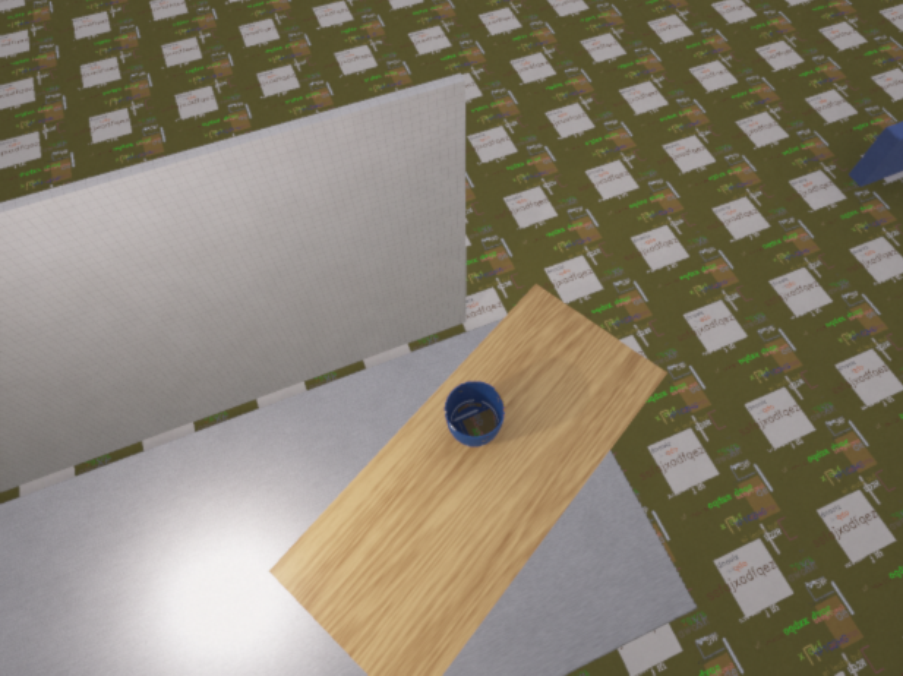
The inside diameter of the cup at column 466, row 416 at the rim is 88 mm.
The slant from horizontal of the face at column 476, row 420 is 0 deg.
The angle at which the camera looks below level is 62 deg.
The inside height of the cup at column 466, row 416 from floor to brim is 76 mm.
